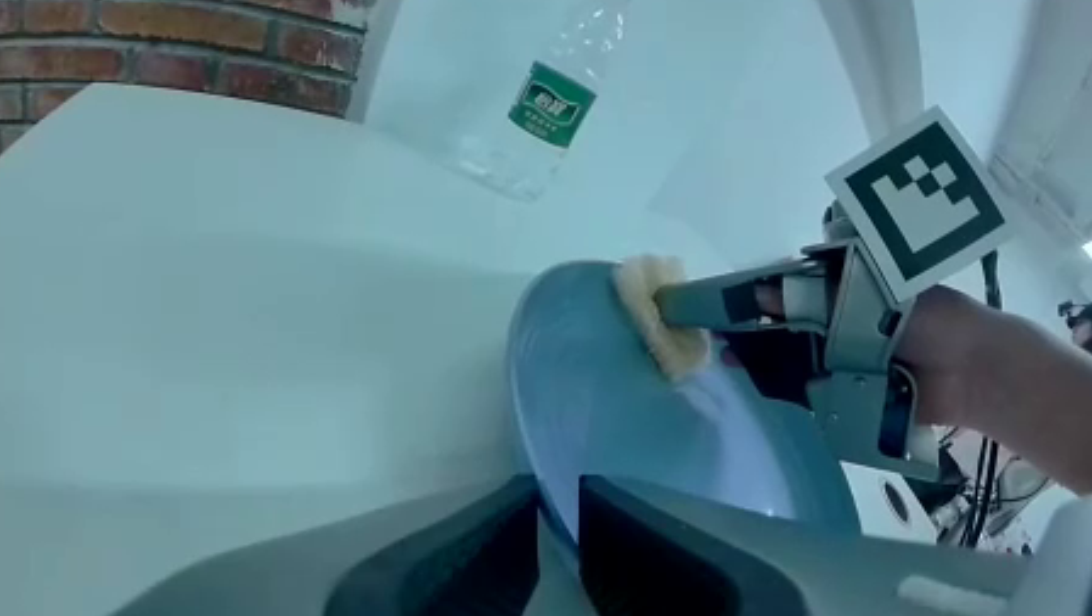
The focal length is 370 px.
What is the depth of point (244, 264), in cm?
14.3
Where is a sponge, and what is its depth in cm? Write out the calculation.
Position in the image: (650, 317)
Opposite edges: (640, 256), (687, 379)
Apparent size = √((687 − 640)² + (379 − 256)²) = 132 px
Real size ≈ 8.5 cm
Depth = focal length × real size ÷ apparent size = 370 × 8.5 ÷ 132 = 23.8 cm
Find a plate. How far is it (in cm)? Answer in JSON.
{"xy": [611, 398], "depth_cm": 18.9}
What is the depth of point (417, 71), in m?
0.293
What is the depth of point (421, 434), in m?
0.137
